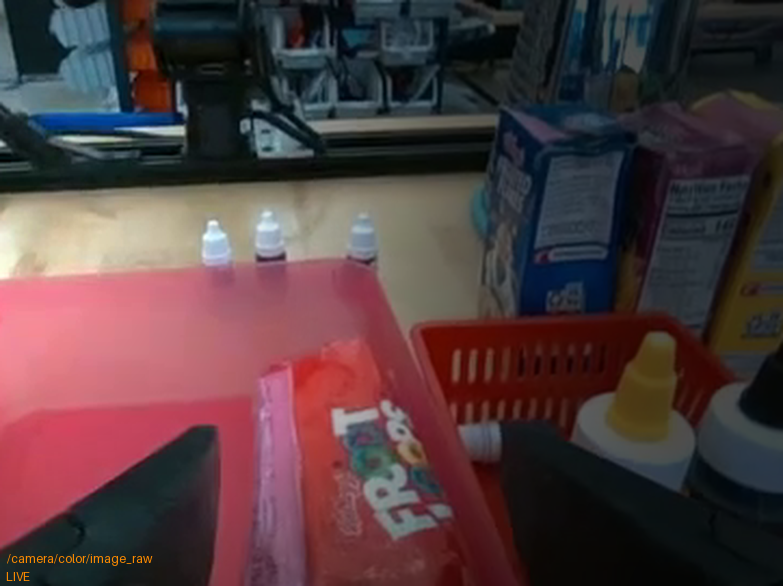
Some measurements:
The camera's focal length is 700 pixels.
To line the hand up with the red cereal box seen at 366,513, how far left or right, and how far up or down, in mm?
Roughly 1 mm right and 10 mm down.
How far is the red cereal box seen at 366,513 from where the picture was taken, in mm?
Somewhere near 111 mm.
